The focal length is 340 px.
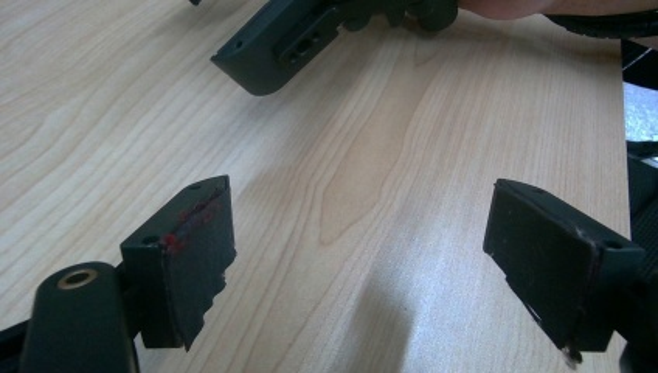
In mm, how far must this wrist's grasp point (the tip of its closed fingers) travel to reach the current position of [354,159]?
48

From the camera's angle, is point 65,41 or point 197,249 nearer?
point 197,249

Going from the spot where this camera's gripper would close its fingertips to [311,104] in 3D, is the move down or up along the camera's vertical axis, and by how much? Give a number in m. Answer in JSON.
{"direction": "up", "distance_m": 0.049}

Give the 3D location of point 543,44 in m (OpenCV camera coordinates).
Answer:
(0.148, -0.098, 0.230)

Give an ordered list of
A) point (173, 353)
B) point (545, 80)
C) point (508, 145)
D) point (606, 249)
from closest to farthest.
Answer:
point (606, 249)
point (173, 353)
point (508, 145)
point (545, 80)

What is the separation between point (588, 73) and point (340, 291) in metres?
0.223

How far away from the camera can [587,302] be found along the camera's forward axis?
6.5 cm

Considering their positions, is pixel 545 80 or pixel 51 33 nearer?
pixel 51 33

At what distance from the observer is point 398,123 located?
6.77 inches

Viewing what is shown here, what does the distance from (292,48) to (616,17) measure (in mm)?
194

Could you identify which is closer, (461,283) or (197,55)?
(461,283)

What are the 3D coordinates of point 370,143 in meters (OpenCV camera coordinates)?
(0.020, -0.021, 0.163)

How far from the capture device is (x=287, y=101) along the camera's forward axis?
0.169 meters

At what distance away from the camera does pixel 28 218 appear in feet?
0.399

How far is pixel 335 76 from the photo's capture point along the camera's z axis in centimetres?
18.3

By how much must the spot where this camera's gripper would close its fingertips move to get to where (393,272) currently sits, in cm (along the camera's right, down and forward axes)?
(1.5, 2.6, 1.7)

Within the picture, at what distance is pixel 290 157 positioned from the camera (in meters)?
0.152

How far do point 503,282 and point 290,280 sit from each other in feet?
0.280

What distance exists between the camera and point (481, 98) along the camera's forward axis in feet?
0.627

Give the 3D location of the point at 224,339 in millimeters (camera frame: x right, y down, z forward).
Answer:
(-35, 50, 111)

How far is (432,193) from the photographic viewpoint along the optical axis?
0.153m

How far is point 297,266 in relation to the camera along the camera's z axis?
0.415 feet

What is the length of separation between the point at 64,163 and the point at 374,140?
0.436ft

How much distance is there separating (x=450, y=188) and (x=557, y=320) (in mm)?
89

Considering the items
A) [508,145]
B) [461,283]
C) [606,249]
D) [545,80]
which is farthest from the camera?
[545,80]

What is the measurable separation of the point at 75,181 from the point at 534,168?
0.208 m

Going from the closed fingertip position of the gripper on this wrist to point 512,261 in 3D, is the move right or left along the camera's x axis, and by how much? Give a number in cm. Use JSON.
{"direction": "right", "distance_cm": 3.8}
